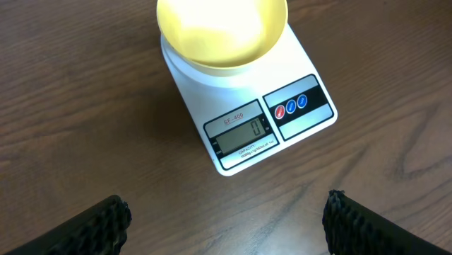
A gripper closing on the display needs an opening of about 20 millimeters.
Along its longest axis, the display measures 51 millimeters.
